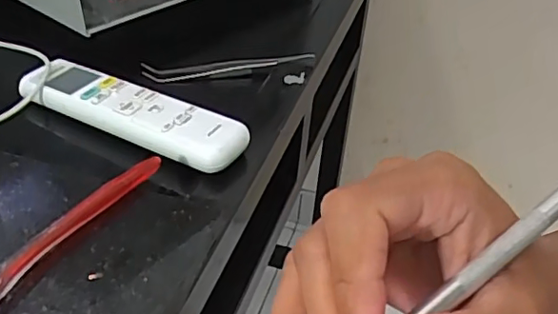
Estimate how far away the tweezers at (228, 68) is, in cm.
47.6
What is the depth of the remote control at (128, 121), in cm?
40.0
